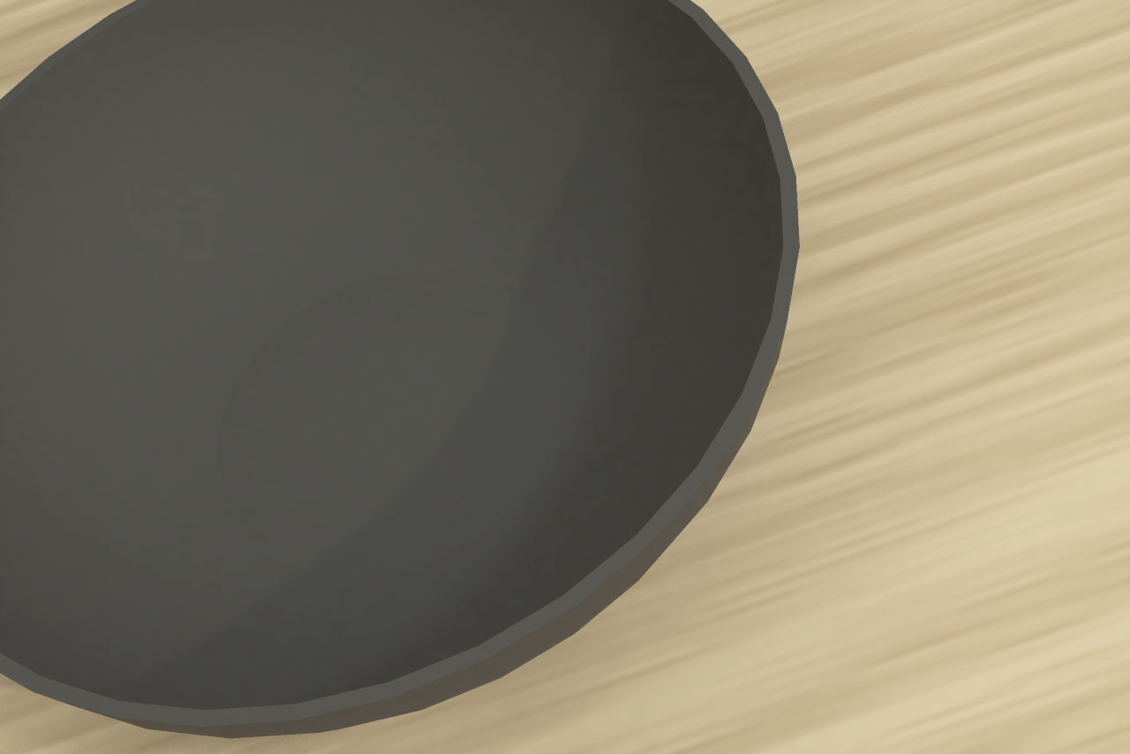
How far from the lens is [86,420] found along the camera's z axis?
41.8cm

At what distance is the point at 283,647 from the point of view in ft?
1.247

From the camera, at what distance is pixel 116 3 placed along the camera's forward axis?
51.7cm

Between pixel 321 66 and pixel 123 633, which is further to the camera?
pixel 321 66

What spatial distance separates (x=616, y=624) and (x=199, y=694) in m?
0.082

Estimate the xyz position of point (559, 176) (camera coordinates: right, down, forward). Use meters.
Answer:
(-0.001, -0.045, 0.428)

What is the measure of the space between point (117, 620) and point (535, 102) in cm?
14.6

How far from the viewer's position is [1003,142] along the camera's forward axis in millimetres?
425

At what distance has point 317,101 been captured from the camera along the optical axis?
1.452 ft

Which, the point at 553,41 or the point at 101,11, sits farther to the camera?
the point at 101,11

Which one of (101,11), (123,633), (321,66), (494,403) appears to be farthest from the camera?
(101,11)

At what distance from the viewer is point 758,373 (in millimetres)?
335

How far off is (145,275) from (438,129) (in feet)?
0.245

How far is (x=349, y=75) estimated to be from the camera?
0.441 meters

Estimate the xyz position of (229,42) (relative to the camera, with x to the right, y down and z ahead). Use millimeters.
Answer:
(-77, -76, 436)

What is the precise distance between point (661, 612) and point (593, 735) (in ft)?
0.094

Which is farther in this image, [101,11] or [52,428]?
[101,11]

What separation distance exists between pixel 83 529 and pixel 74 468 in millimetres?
16

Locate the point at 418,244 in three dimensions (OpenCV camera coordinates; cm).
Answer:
(-3.4, -3.0, 43.8)

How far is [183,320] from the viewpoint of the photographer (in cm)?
43.6

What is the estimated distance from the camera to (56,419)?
0.415m

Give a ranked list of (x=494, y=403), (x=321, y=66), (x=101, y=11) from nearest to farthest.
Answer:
(x=494, y=403) → (x=321, y=66) → (x=101, y=11)

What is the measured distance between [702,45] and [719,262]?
0.144ft
